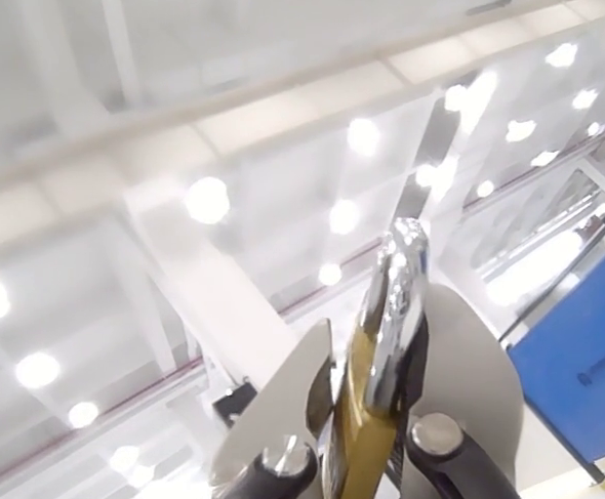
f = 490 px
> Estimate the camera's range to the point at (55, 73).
Roughly 296.1 cm.
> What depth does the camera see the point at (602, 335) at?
I'd say 251.0 cm.
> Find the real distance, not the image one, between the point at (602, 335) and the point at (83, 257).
About 334.8 cm.
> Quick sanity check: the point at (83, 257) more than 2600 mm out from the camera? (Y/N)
Y
